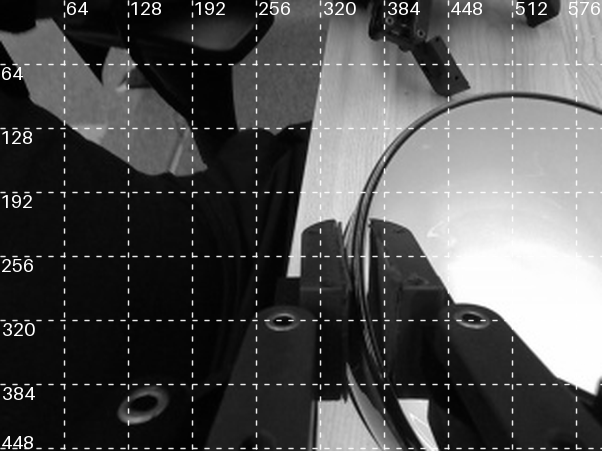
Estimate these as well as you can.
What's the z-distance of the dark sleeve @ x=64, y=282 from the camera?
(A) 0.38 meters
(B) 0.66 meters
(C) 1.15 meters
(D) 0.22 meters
(D) 0.22 meters
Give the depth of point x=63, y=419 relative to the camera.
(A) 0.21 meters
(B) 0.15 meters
(A) 0.21 meters
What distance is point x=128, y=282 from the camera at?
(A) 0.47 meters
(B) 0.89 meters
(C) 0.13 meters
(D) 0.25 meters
(D) 0.25 meters
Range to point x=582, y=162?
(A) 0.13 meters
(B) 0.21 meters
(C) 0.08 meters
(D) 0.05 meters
(A) 0.13 meters
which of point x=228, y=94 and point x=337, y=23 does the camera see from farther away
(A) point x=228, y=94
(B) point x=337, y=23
(A) point x=228, y=94
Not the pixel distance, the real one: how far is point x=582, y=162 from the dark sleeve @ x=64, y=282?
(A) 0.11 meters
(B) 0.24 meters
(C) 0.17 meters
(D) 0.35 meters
(B) 0.24 meters
